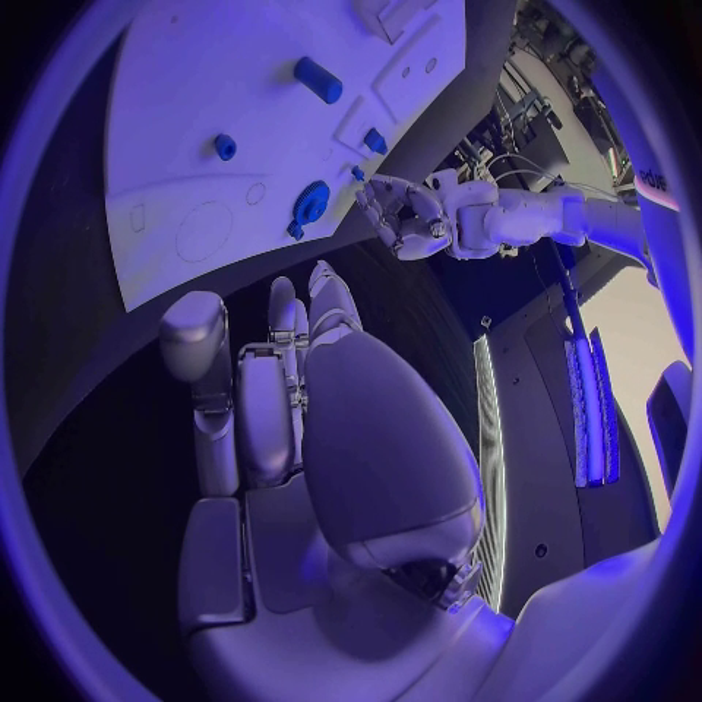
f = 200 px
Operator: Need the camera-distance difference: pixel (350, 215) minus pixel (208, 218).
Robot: Looks like 26.9cm.
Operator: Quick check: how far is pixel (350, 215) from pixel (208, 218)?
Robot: approx 33.9cm
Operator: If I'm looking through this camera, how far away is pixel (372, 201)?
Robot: I'd estimate 29.0cm.
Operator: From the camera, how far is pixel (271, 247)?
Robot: It's 27.5cm away.
